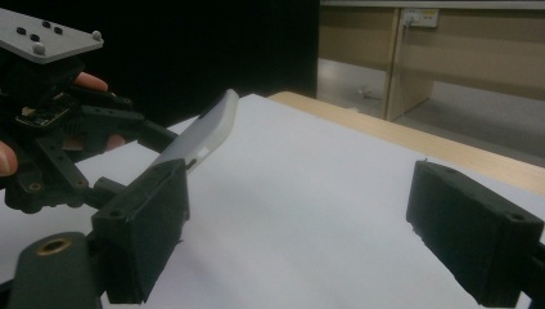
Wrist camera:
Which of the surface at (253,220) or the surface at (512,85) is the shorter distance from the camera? the surface at (253,220)
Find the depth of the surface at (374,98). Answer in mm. approx. 2128mm
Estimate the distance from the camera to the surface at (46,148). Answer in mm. approx. 181mm
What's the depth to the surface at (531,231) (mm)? approx. 63mm
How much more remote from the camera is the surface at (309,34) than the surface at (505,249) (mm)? approx. 1288mm
